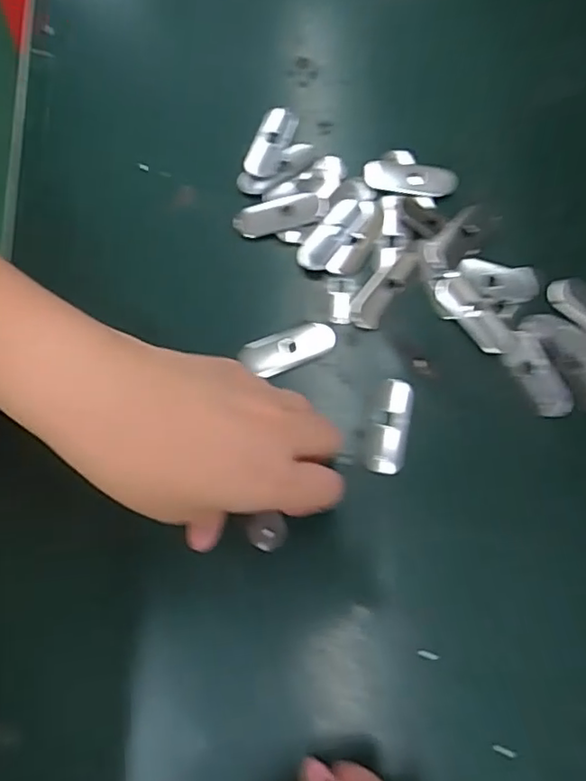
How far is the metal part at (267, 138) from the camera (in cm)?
36.0
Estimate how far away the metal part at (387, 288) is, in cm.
33.4
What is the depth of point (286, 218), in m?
0.34
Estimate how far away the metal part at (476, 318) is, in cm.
32.8
